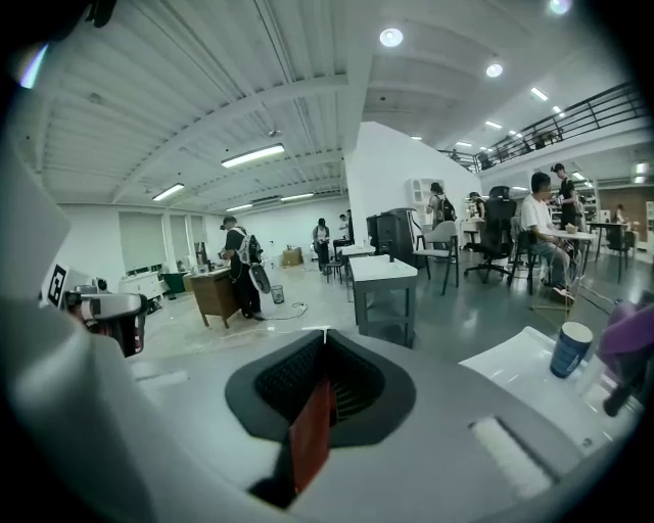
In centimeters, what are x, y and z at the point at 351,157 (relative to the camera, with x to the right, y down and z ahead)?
(48.7, -195.2, 279.8)

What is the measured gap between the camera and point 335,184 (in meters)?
4.725

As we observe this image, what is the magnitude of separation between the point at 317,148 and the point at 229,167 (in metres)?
2.060

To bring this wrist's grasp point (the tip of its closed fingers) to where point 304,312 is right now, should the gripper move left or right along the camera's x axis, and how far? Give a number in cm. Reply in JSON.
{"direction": "left", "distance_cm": 32.9}

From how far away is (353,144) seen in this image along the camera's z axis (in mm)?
2553

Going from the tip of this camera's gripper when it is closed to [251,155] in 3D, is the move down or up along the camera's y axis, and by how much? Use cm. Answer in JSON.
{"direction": "up", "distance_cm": 174.3}

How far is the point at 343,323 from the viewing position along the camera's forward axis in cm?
178.2

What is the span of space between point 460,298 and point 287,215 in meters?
5.107

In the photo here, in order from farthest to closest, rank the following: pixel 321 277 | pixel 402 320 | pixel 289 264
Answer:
pixel 289 264 > pixel 321 277 > pixel 402 320

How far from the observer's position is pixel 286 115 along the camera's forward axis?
6.038 ft

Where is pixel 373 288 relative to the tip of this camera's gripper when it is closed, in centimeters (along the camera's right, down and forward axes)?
(30.6, 16.4, 84.6)

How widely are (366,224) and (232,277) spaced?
245.9cm

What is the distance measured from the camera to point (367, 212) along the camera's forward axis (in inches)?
133.78

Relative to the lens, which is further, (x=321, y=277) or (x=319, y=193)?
(x=319, y=193)

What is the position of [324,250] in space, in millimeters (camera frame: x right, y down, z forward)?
(-64, -105, 4139)

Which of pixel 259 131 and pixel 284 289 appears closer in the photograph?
pixel 259 131

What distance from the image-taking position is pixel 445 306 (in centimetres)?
122.1

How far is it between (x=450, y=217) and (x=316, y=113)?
113.89 inches

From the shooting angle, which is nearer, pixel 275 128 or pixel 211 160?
pixel 275 128

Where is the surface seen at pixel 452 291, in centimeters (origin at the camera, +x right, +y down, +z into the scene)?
(143.7, 42.5, 146.3)

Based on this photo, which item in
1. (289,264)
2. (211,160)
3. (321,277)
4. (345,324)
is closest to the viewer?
(345,324)

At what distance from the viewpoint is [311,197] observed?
16.855 ft

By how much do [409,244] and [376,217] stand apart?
0.782 m

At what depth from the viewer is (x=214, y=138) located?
1865 millimetres

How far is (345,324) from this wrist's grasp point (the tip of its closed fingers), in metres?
1.840

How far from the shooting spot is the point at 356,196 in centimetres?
290.1

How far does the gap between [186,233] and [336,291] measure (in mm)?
5689
